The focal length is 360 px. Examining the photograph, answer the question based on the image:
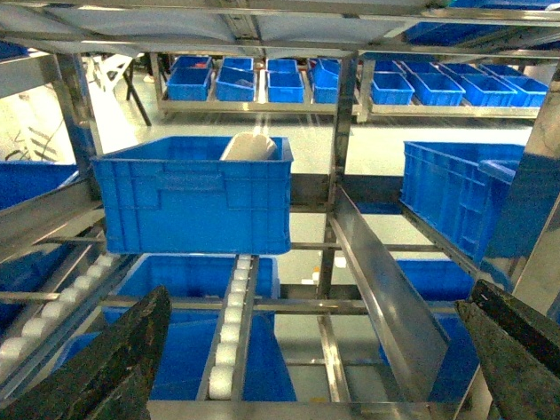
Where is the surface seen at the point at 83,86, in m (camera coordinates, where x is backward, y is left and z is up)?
(-0.894, 0.479, 0.302)

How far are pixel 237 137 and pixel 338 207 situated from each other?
30.6cm

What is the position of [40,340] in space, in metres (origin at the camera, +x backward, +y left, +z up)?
(-0.413, 0.275, -0.150)

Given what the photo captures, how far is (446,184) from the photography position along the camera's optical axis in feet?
2.308

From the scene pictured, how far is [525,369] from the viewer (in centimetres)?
7.8

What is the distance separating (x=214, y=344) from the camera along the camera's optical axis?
421 mm

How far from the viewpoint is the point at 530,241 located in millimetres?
215

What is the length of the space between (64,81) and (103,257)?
473 millimetres

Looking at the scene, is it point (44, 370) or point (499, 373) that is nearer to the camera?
point (499, 373)

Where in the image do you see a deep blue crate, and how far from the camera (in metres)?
(193,196), 0.578 metres

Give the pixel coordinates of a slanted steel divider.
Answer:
(388,290)

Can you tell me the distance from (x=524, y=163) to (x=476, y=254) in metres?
0.427

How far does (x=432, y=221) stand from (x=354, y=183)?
249mm

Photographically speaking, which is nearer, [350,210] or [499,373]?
[499,373]

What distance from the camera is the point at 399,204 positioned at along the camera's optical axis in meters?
0.964

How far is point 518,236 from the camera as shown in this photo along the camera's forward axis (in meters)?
0.224

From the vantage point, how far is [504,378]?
84 millimetres

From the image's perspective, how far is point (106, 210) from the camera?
58.8cm

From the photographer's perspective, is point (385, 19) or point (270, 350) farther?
point (270, 350)
